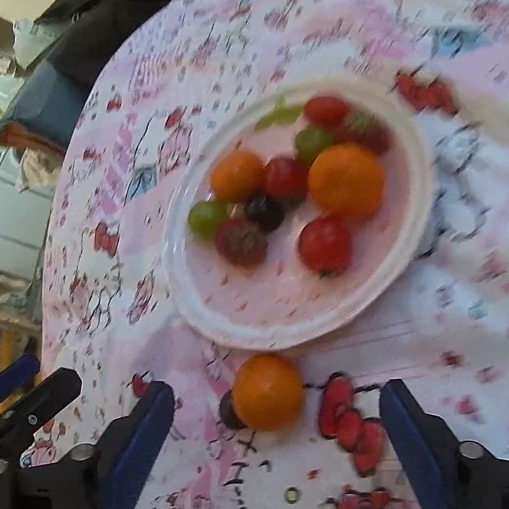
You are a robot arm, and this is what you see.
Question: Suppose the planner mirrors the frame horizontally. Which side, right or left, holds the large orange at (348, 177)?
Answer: left

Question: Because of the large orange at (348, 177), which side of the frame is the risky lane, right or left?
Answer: right

